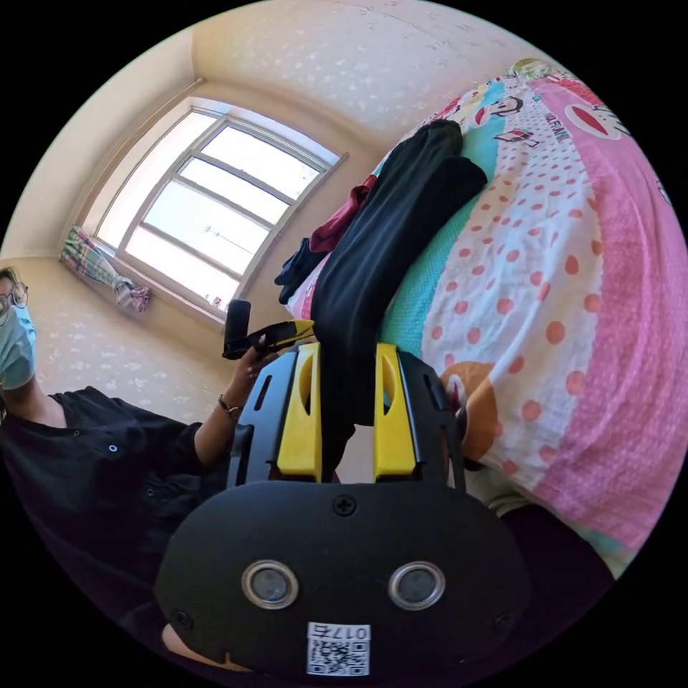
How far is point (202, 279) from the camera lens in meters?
1.457

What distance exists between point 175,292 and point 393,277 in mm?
1985

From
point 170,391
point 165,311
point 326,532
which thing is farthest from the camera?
point 165,311

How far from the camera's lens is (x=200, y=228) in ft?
4.363

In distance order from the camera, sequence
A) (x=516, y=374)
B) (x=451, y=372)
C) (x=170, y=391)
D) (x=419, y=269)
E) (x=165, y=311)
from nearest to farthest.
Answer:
1. (x=516, y=374)
2. (x=451, y=372)
3. (x=419, y=269)
4. (x=170, y=391)
5. (x=165, y=311)

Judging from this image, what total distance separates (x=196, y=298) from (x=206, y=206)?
869 mm

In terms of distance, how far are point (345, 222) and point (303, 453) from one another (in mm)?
621

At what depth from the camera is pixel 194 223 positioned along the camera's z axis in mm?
1293

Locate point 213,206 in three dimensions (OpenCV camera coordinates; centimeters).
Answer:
(-118.0, -129.5, 131.3)

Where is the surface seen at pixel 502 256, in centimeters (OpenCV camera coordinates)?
(9.8, -5.9, 9.4)

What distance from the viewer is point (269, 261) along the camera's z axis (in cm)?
148.9

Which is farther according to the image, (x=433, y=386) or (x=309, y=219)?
(x=309, y=219)

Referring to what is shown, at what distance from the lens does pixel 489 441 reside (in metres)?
0.077

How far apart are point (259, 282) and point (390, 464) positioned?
1.718m

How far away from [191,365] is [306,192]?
177.8 centimetres

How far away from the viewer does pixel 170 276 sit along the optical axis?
4.354 feet

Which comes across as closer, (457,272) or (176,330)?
(457,272)

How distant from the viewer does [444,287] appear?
128mm

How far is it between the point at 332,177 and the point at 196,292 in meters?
1.563

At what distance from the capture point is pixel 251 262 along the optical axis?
1529mm

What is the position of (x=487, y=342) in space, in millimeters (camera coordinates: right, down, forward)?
(72, -4, 87)

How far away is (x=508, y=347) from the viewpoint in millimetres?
74

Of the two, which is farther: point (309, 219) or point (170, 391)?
point (309, 219)
